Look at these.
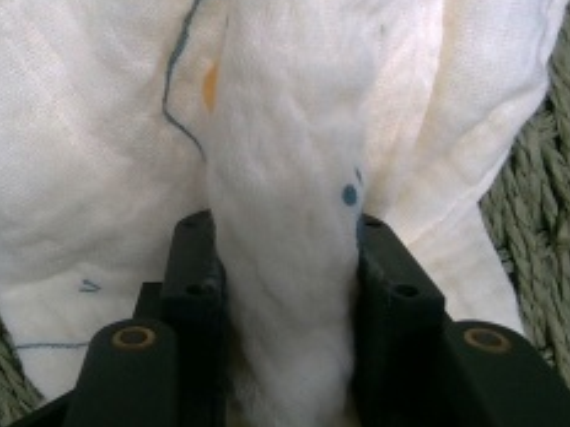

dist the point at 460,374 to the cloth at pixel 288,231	3.1cm
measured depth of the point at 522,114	10.3cm
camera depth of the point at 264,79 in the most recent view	8.1cm
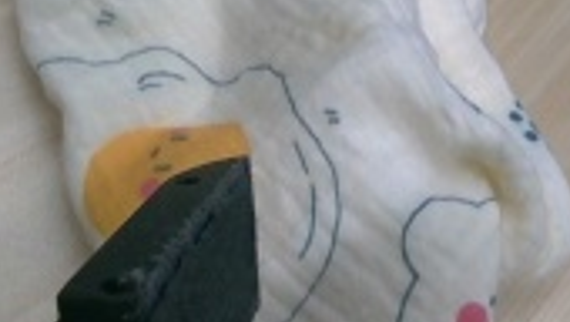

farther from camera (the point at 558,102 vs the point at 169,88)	The point at 558,102
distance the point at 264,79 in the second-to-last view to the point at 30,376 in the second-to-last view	6.8cm
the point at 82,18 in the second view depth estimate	17.4cm
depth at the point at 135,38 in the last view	17.5cm
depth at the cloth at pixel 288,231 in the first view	8.3cm
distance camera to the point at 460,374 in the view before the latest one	6.7cm
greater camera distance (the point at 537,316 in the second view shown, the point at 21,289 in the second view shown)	The point at 537,316 in the second view shown
